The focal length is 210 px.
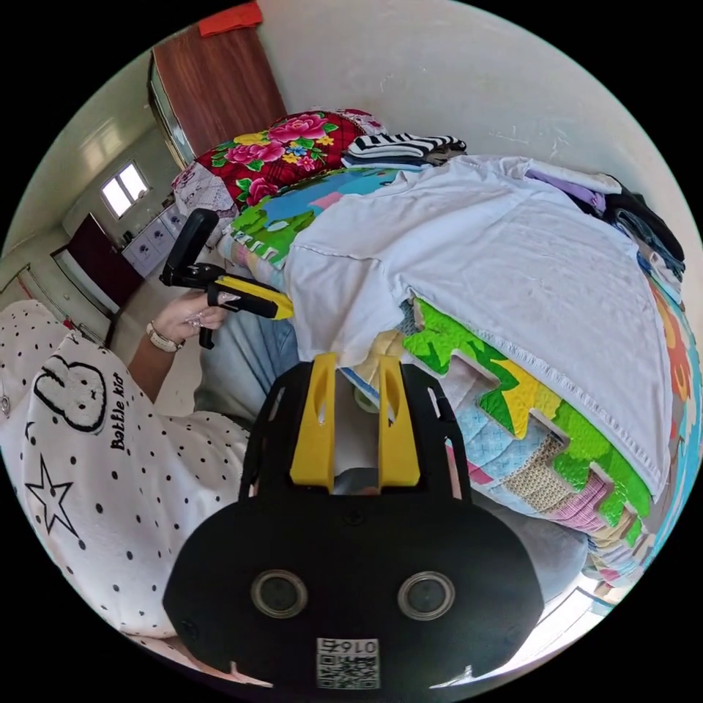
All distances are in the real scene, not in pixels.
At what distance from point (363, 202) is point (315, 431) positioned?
47.6 centimetres

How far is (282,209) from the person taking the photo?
475 millimetres

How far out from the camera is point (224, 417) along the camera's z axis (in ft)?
1.031

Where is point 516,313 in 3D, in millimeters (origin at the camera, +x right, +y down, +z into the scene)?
(162, -44, 165)

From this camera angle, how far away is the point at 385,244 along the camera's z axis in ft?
0.851

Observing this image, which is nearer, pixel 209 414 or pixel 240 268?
pixel 209 414

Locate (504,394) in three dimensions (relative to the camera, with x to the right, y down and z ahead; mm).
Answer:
(118, 29, 136)

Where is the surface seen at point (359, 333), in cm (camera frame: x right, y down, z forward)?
(0.6, -2.5, 21.6)

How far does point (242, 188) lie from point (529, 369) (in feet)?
2.863

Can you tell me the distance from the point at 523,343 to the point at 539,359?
0.020m

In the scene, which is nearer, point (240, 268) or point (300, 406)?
point (300, 406)

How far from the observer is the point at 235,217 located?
548 mm

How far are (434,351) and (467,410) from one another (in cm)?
6.1

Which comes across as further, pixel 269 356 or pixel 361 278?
pixel 269 356

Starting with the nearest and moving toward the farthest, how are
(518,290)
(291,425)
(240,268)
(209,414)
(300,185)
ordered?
(291,425)
(518,290)
(209,414)
(240,268)
(300,185)

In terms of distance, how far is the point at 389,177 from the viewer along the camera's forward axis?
498mm

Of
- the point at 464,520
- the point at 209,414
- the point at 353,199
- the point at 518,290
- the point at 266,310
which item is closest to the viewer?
the point at 464,520

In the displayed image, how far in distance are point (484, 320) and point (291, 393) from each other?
0.178m

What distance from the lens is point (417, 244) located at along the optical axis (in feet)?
0.809

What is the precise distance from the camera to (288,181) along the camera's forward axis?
22.93 inches

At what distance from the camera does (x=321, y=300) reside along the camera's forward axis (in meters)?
0.256

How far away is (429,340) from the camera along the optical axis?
17.5 centimetres

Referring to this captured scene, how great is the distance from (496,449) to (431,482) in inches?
5.68
